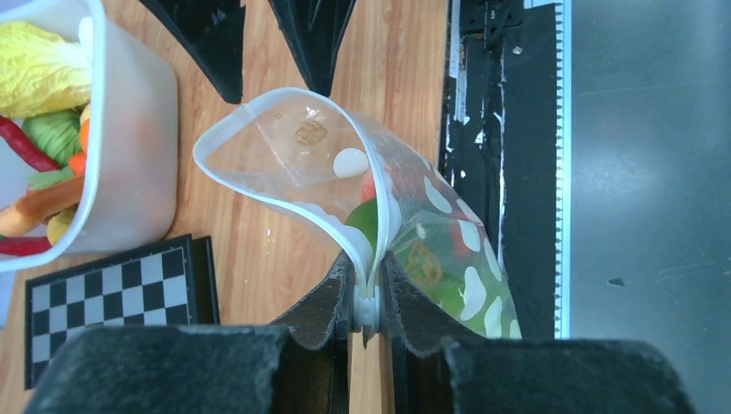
From the lens, point x=52, y=130 is about 50.9 cm away.
Between point x=123, y=187 and point x=41, y=194, the object deeper in the scene is point x=123, y=187.
The camera sees point x=378, y=263 at a depth of 12.5 cm.
The depth at point x=481, y=129 is 41.4 cm.
Looking through the camera, point x=215, y=105 is about 54.1 cm away.
Point x=546, y=240 sits 37.4 cm from the camera.
As the crow flies, point x=215, y=105 to point x=481, y=129 is 37.8 cm.
